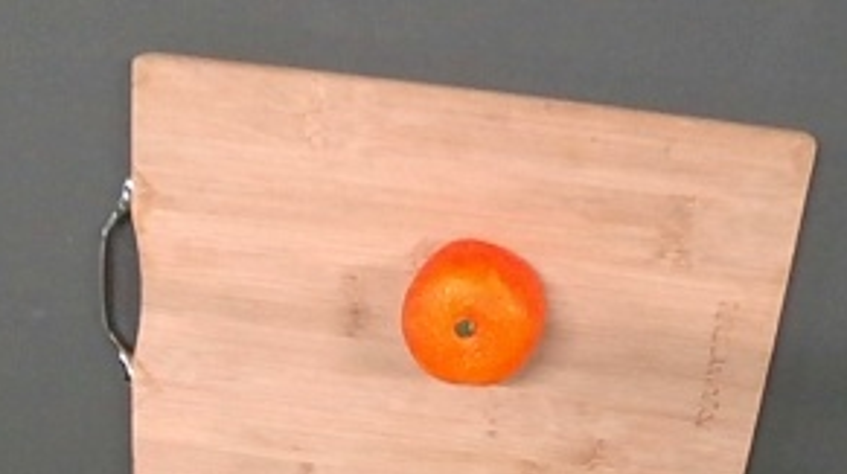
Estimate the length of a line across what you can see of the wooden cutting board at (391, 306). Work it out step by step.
Real size: about 32.3 cm
Edges: (143, 274), (769, 355)
Apparent size = sqrt((769 - 143)^2 + (355 - 274)^2) = 631 px
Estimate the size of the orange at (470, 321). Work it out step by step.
Real size: about 6.7 cm
Edges: (451, 381), (496, 246)
Apparent size = sqrt((496 - 451)^2 + (381 - 246)^2) = 142 px
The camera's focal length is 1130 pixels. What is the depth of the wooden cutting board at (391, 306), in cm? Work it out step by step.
Depth = focal length * real size / apparent size = 1130 * 32.3 / 631 = 57.8 cm
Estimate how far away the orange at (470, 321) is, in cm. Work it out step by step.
Depth = focal length * real size / apparent size = 1130 * 6.7 / 142 = 53.3 cm
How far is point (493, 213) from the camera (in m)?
0.56
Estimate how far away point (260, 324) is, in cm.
58.8
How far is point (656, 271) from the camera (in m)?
0.56
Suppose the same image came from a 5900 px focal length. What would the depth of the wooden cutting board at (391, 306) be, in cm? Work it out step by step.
Depth = focal length * real size / apparent size = 5900 * 32.3 / 631 = 302.0 cm
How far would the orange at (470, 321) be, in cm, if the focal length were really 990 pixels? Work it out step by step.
Depth = focal length * real size / apparent size = 990 * 6.7 / 142 = 46.7 cm
